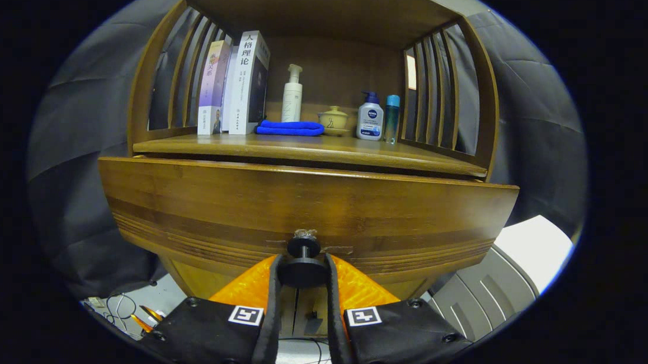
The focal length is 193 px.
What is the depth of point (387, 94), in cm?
48.1
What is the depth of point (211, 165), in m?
0.13
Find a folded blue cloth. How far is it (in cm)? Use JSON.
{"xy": [289, 128], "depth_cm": 36.7}
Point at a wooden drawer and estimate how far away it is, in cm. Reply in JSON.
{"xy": [304, 204], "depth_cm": 14.0}
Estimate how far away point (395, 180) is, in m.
0.13
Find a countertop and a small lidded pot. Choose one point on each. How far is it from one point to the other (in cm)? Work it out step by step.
Countertop: at (310, 150), depth ≈ 19.3 cm
Small lidded pot: at (334, 119), depth ≈ 42.3 cm
Difference across the image ≈ 14.2 cm
Depth difference = 42.3 − 19.3 = 23.0 cm
Distance = √(difference across the image² + depth difference²) = √(14.2² + 23.0²) = 27.0 cm
